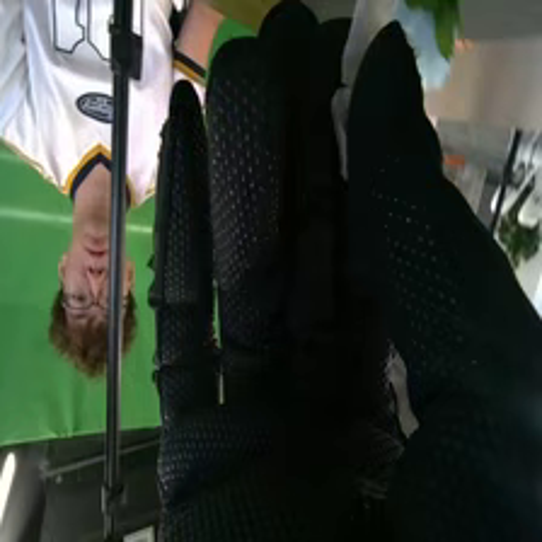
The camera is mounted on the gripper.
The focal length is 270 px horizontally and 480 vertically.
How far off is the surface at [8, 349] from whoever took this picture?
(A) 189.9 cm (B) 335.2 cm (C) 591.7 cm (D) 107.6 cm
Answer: (D)
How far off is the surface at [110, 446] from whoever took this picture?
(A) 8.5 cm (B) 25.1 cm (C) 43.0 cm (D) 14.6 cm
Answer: (C)
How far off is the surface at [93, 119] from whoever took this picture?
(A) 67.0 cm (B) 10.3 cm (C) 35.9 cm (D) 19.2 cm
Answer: (A)
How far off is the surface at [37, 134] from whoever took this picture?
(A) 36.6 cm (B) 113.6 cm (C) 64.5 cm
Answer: (C)
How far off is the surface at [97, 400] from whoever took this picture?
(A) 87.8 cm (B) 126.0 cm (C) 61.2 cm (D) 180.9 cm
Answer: (B)
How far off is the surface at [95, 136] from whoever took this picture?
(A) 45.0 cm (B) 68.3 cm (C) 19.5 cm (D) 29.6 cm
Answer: (B)
